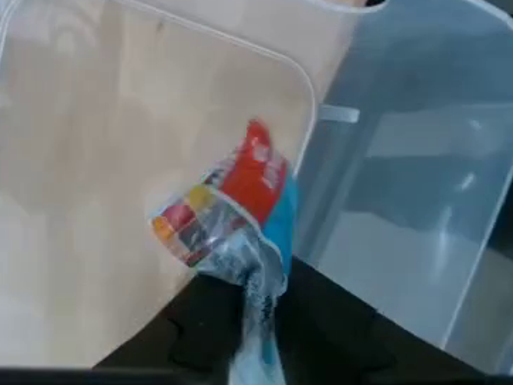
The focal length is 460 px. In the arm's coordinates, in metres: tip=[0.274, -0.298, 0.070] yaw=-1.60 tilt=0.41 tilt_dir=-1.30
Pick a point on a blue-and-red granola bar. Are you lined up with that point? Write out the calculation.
Blue-and-red granola bar: pixel (231, 210)
Spot straight below the gripper: (146, 203)
Gap right in the picture ≈ -0.008 m (as if seen from straight overhead; perspective puts the point's pixel right of the landing spot)
Gap up in the picture ≈ 0.019 m
Picture right, in the arm's axes = (cos(yaw), sin(yaw)) = (cos(-1.60), sin(-1.60)) = (-0.029, -1.000)
Picture up, in the arm's axes = (-sin(yaw), cos(yaw)) = (1.000, -0.029)
Move = gap right × picture right + gap up × picture up = -0.008 × (-0.029, -1.000) + 0.019 × (1.000, -0.029) = (0.019, 0.007) m
Target = tip + move = (0.274, -0.298) + (0.019, 0.007) = (0.293, -0.291) m
Distance to move = √(0.019² + 0.007²) = 0.02025 m
Lined up (within 0.02 m)? 0.02025 ≥ 0.02, so no
